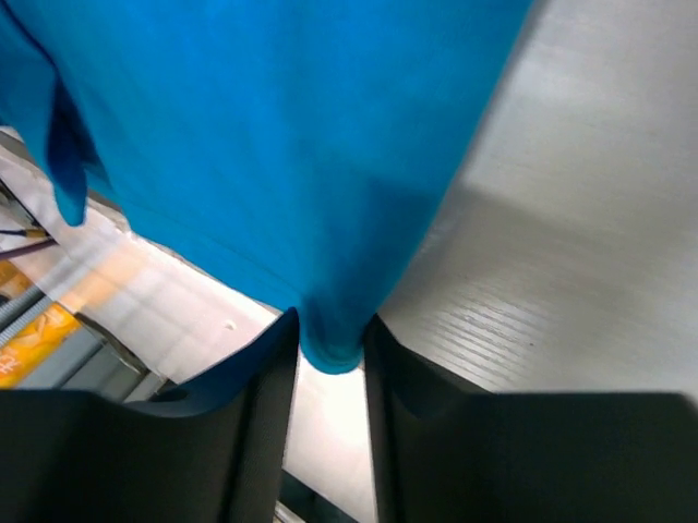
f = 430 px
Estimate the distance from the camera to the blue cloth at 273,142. About 103 mm.
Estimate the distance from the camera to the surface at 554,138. About 67 mm.
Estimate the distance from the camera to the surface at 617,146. About 63 mm.
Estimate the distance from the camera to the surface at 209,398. About 73 mm.
